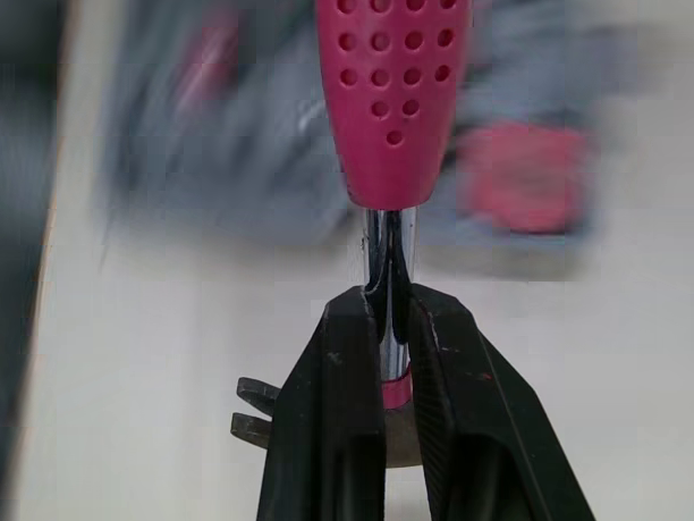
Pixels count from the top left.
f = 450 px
In this image, is the hammer at pixel x=388, y=314 over 20cm away from the camera? Return a boolean.
=> false
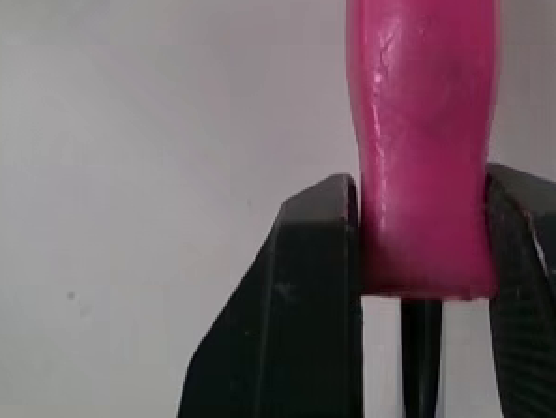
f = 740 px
In this image, is the spot at pixel x=62, y=87 over 9cm away from the camera? Return a boolean.
=> true
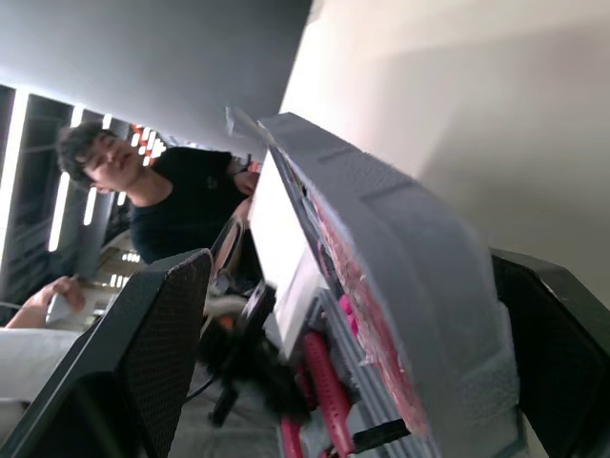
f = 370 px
In this image, is the spot at pixel x=297, y=420 over 15cm away from the camera? Return a boolean.
=> true
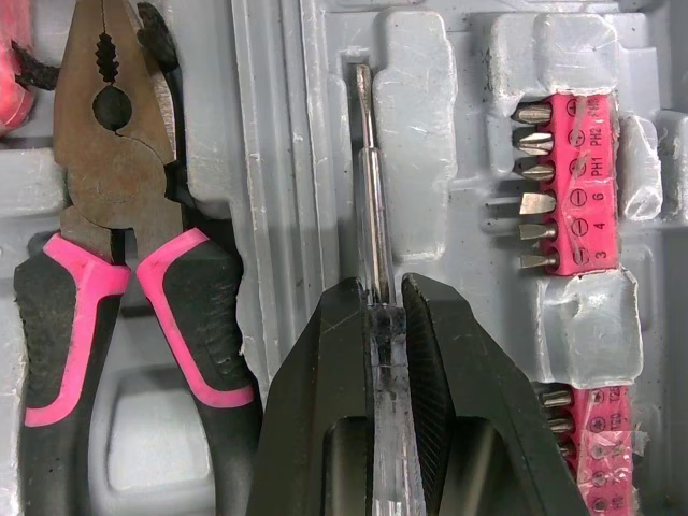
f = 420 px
In this image, is the spot at pixel x=410, y=335 over 17cm away from the camera? Return a boolean.
=> false
